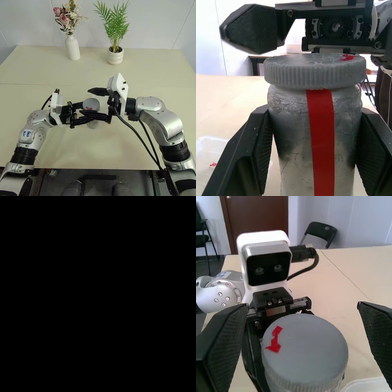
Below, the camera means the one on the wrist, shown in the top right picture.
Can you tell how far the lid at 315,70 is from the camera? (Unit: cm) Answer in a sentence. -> Along the camera's viewing axis, the lid at 315,70 is 6.0 centimeters out.
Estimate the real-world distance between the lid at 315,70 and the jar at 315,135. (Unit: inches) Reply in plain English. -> Straight-line distance, the lid at 315,70 to the jar at 315,135: 1.1 inches.
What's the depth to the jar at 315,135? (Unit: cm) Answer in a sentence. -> The jar at 315,135 is at a depth of 6.8 centimeters.
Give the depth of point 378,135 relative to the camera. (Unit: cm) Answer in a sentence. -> The distance between the lens and point 378,135 is 6.3 centimeters.
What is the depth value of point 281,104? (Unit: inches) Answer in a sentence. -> The range from the camera to point 281,104 is 2.8 inches.
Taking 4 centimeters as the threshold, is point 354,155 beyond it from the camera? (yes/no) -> yes
